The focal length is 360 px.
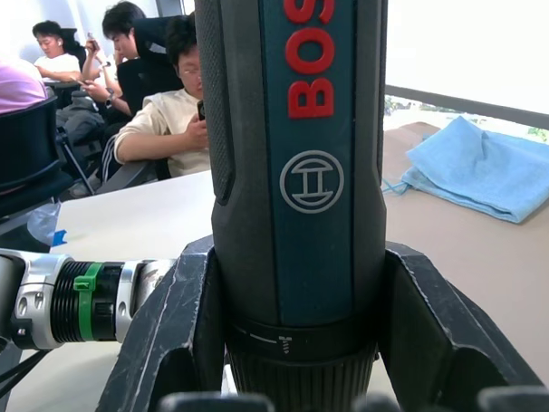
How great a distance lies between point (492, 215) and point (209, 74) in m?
0.49

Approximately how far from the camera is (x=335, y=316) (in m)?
0.07

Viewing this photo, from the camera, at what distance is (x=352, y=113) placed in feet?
0.21

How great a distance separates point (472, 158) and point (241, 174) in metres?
0.56

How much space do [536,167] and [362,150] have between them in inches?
22.32

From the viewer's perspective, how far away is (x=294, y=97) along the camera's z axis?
6.1 centimetres

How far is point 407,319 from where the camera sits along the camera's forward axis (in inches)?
2.69

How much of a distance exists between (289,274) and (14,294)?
0.25 m

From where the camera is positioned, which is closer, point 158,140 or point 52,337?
point 52,337

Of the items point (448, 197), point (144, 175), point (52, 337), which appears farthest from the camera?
point (144, 175)

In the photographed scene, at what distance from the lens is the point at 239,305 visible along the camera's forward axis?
75 millimetres

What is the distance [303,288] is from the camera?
2.75 inches

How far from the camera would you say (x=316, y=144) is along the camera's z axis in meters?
0.06

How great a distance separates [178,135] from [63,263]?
807 millimetres

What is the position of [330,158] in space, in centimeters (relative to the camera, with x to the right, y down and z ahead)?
(1.0, -0.9, 6.4)

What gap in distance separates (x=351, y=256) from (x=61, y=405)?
0.32 m

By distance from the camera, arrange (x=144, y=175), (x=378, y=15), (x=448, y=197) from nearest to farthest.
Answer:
(x=378, y=15)
(x=448, y=197)
(x=144, y=175)

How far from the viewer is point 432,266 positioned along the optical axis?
71 millimetres

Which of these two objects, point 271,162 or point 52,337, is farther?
point 52,337

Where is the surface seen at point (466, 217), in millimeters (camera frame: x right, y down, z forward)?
(245, 15, 454)

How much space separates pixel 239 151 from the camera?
0.211 feet

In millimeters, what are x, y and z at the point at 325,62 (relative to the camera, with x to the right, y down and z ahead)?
(9, -24, 60)

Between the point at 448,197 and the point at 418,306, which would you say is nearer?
the point at 418,306
